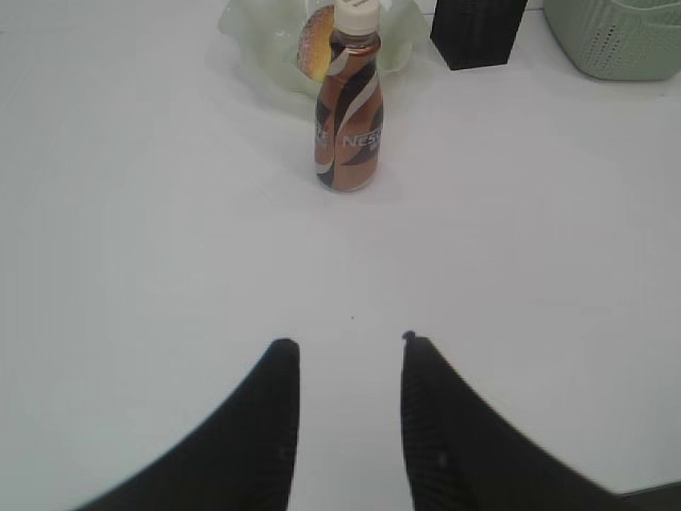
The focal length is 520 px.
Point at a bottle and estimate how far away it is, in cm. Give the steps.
Pixel: (348, 122)
Edges: (320, 94), (381, 96)
Span in the image = sqrt((381 - 320)^2 + (96 - 94)^2) = 61 px
Real span: about 4.9 cm
Distance from the camera = focal length * real span / span in the image = 520 * 4.9 / 61 = 41.8 cm
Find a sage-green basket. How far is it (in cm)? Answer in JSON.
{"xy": [618, 39], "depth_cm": 55.1}
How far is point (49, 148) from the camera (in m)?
0.494
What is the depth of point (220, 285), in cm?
41.1
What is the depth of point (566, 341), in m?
0.396
